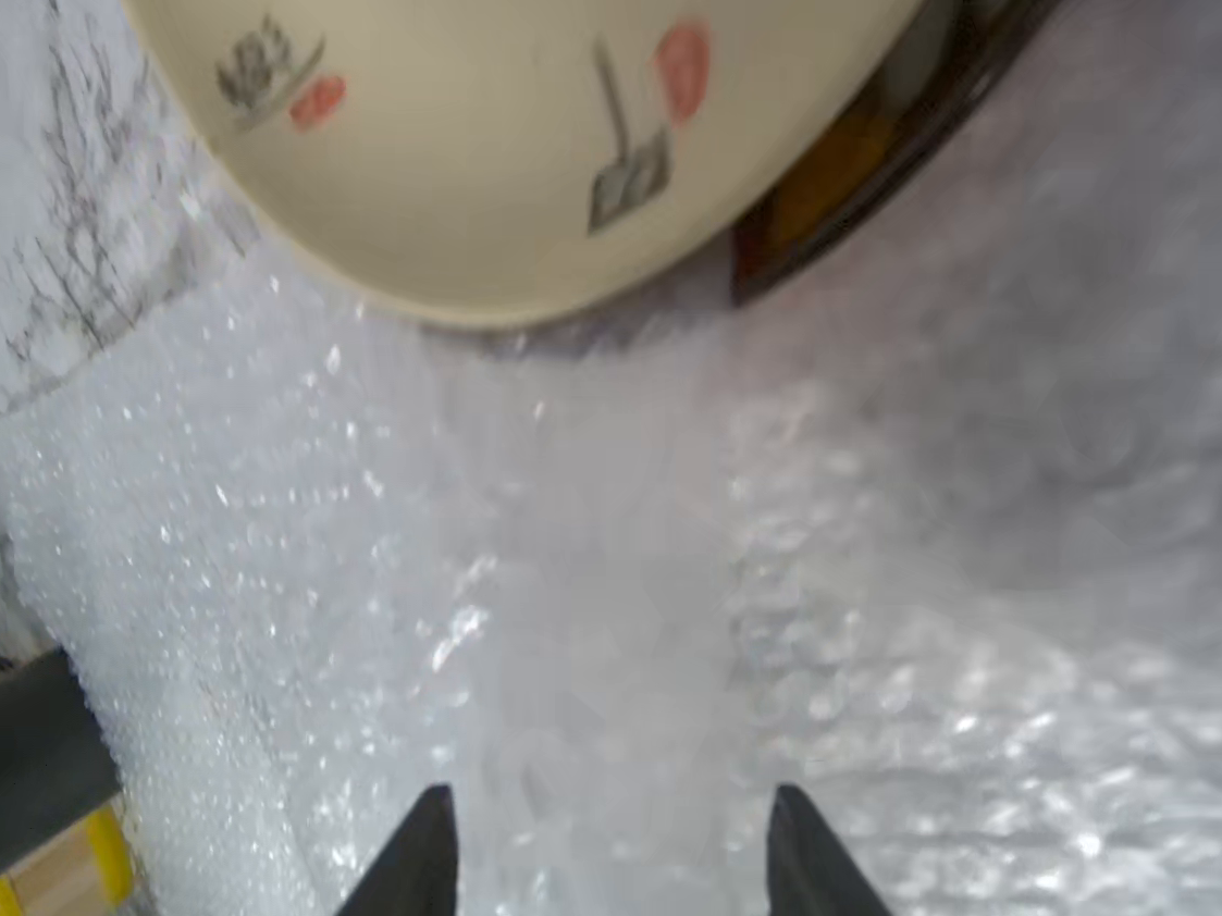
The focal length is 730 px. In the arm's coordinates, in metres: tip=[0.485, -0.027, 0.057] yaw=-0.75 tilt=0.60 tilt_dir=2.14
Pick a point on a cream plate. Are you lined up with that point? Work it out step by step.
Cream plate: at (501, 13)
Where the gripper would land if lowered straight down: (756, 655)
Error right in the image ~ -0.040 m
Error up in the image ~ 0.097 m
Image right, in the arm's axes = (cos(yaw), sin(yaw)) = (cos(-0.75), sin(-0.75)) = (0.732, -0.682)
Image up, in the arm's axes = (-sin(yaw), cos(yaw)) = (0.682, 0.732)
Move = error right * image right + error up * image up = -0.040 * (0.732, -0.682) + 0.097 * (0.682, 0.732) = (0.037, 0.098) m
New position = tip + move = (0.485, -0.027) + (0.037, 0.098) = (0.522, 0.071) m
Distance to move = sqrt(0.037**2 + 0.098**2) = 0.105 m
Lined up (within 0.02 m)? 0.105 >= 0.02, so no
